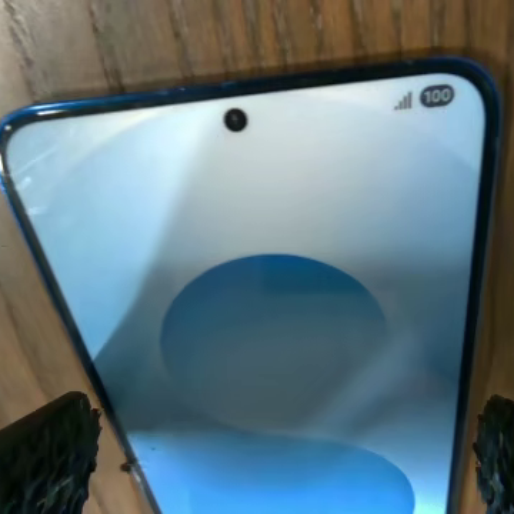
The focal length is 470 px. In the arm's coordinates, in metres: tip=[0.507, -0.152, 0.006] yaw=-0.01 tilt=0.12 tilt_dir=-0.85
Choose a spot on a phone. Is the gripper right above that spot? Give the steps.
Phone: at (260, 257)
Where the gripper would land: (284, 399)
Offset right in the picture ≈ -0.004 m
Offset up in the picture ≈ 0.035 m
Picture right, in the arm's axes = (cos(yaw), sin(yaw)) = (cos(-0.01), sin(-0.01)) = (1.000, -0.010)
Picture up, in the arm's axes = (-sin(yaw), cos(yaw)) = (0.010, 1.000)
Move = offset right * picture right + offset up * picture up = -0.004 * (1.000, -0.010) + 0.035 * (0.010, 1.000) = (-0.004, 0.035) m
Target = tip + move = (0.507, -0.152) + (-0.004, 0.035) = (0.503, -0.117) m
Distance to move = sqrt((-0.004)^2 + 0.035^2) = 0.035 m
Lined up (within 0.02 m)? 0.035 >= 0.02, so no
